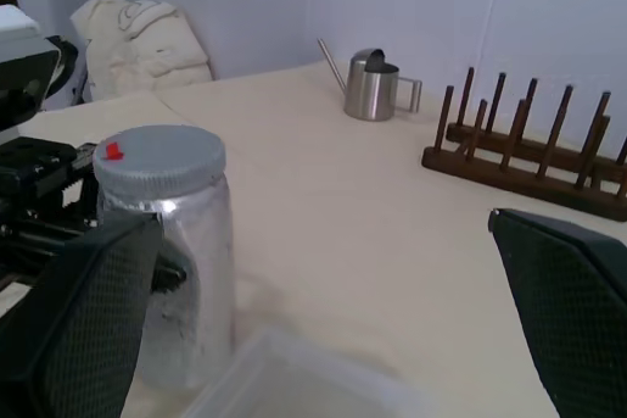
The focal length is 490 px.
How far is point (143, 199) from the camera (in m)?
0.179
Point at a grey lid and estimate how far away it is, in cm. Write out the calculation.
Location: (169, 160)
Endpoints: (94, 166), (225, 157)
Apparent size = √((225 − 94)² + (166 − 157)²) = 131 px
Real size ≈ 4.9 cm
Distance = focal length × real size ÷ apparent size = 490 × 4.9 ÷ 131 = 18.3 cm
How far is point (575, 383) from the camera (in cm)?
7.4
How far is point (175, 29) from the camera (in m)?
1.297
